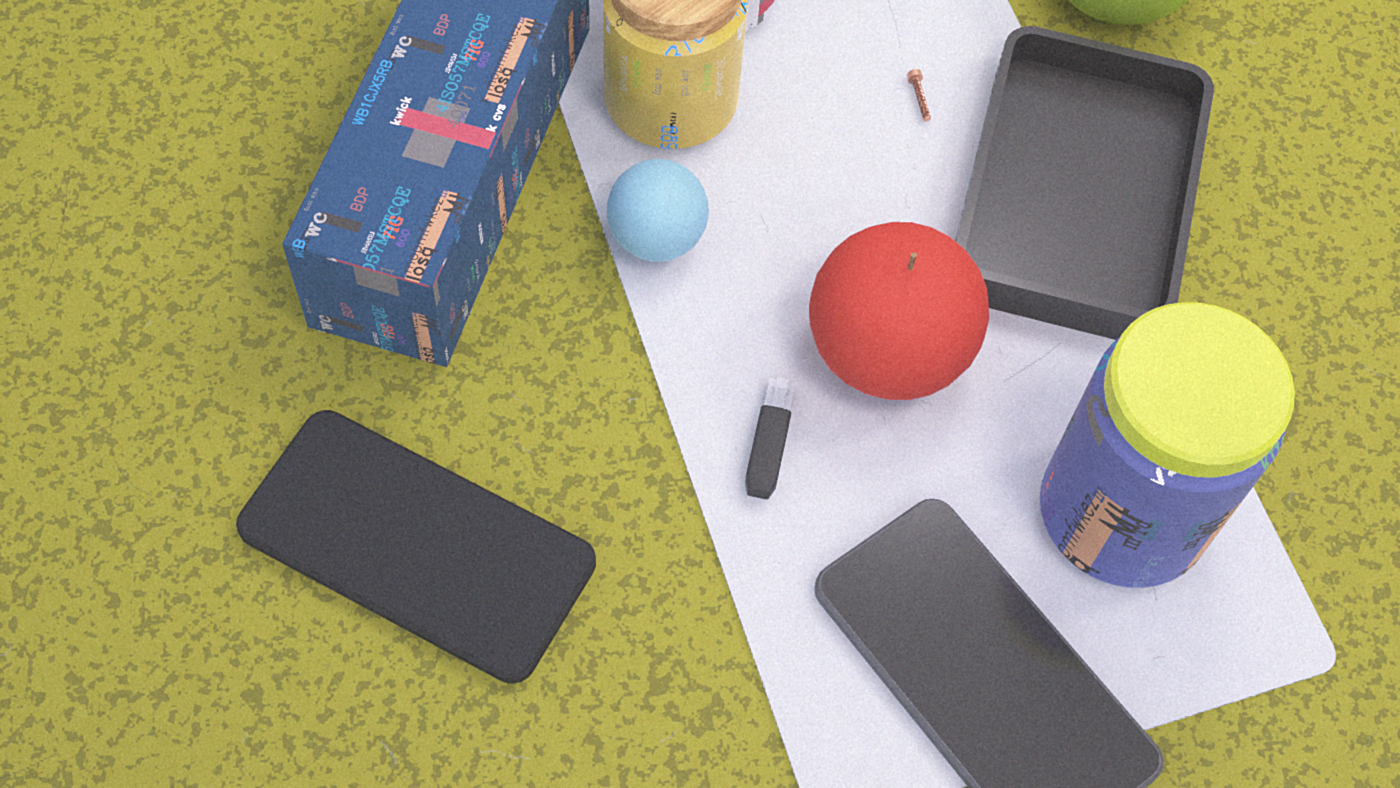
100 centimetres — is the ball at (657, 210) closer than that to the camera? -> yes
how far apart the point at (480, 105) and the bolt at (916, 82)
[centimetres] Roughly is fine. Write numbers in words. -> twenty-two centimetres
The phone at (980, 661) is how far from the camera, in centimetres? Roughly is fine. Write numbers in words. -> seventy-four centimetres
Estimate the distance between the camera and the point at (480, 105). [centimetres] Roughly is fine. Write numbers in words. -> seventy-eight centimetres
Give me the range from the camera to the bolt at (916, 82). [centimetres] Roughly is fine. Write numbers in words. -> eighty-eight centimetres
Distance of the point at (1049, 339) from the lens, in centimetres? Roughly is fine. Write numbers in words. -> eighty-two centimetres
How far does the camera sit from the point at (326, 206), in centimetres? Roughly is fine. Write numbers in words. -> seventy-five centimetres
